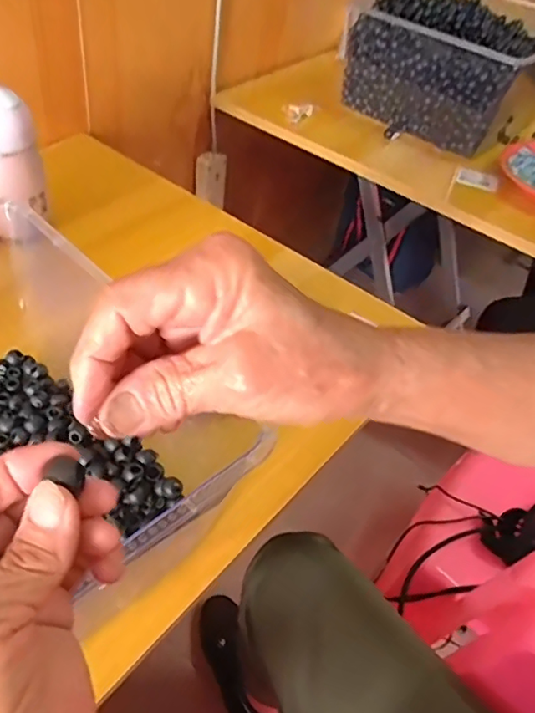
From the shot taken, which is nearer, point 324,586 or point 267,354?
point 267,354

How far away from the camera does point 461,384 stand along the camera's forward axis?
0.235 metres

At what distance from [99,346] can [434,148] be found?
2.918 ft

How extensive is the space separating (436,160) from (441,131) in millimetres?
45

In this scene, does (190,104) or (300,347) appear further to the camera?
(190,104)

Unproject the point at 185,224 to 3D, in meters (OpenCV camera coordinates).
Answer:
(-0.112, -0.166, 0.742)

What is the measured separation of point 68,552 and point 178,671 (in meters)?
0.712

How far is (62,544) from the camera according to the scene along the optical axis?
174 mm

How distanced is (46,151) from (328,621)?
27.99 inches

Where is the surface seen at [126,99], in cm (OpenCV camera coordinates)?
(-22.4, -38.9, 89.7)

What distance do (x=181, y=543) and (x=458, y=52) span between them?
0.802m

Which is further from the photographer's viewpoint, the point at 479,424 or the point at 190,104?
the point at 190,104

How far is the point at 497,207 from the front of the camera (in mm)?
853

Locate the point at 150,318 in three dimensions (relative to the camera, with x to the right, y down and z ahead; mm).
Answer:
(-42, -12, 194)

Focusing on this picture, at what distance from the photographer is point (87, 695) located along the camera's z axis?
0.178m

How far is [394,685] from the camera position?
42.0 centimetres

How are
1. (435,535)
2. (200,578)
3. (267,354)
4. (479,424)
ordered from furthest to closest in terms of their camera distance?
(435,535), (200,578), (479,424), (267,354)

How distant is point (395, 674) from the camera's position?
0.427 metres

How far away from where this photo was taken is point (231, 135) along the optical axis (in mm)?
1331

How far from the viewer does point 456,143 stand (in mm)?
946

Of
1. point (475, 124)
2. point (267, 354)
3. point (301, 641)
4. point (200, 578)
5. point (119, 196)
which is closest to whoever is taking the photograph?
point (267, 354)

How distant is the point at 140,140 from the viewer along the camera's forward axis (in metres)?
0.949

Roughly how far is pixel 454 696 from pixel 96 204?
701 mm
